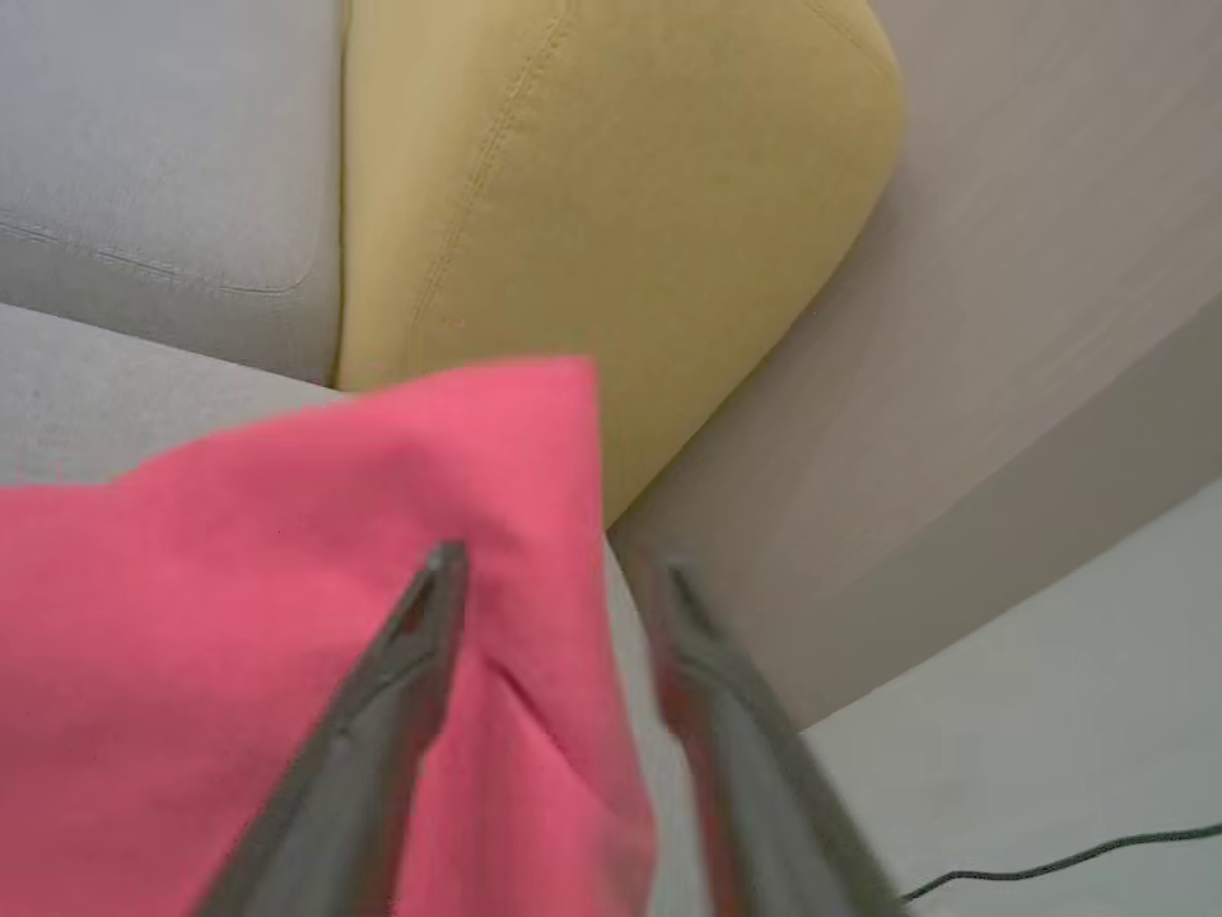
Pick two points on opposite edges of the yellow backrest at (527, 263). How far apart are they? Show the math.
Actual span ≈ 38.4 cm
Edge pixels: (343, 263), (840, 263)
Span in pixels = 840 - 343 = 497 px
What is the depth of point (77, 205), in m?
0.388
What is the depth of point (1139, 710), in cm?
40.6
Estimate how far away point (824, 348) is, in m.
0.478
